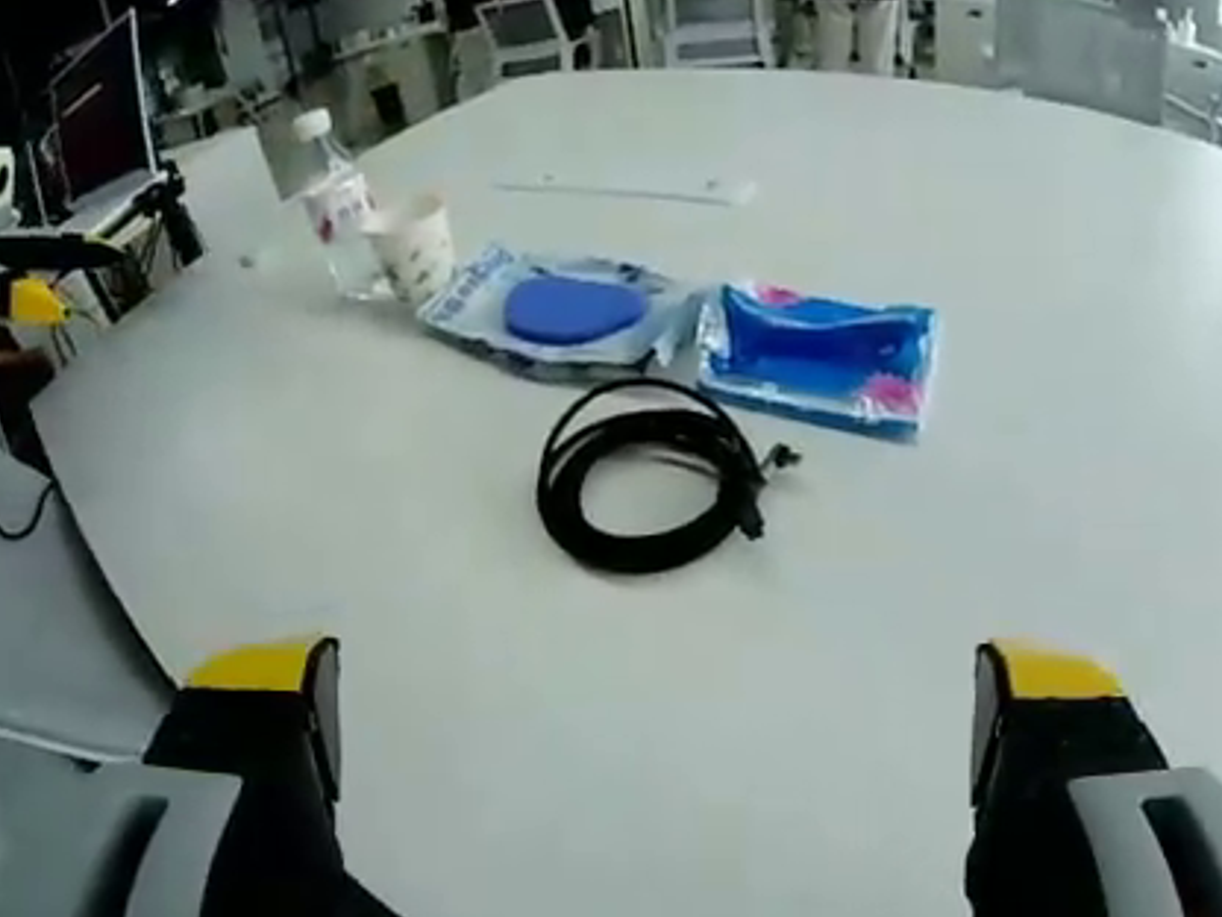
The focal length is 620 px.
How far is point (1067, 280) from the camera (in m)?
0.400
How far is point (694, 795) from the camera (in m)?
0.189
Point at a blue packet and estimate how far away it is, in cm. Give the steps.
Position in the image: (838, 362)
Opposite edges: (697, 344), (930, 375)
Size in the image = sqrt((930 - 697)**2 + (375 - 344)**2) = 235 px
Real size ~ 13.8 cm
Depth = focal length * real size / size in the image = 620 * 13.8 / 235 = 36.4 cm
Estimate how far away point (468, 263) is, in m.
0.495
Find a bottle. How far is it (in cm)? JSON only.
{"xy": [336, 192], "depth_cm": 44.5}
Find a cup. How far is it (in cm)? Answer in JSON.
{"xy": [406, 236], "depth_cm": 42.3}
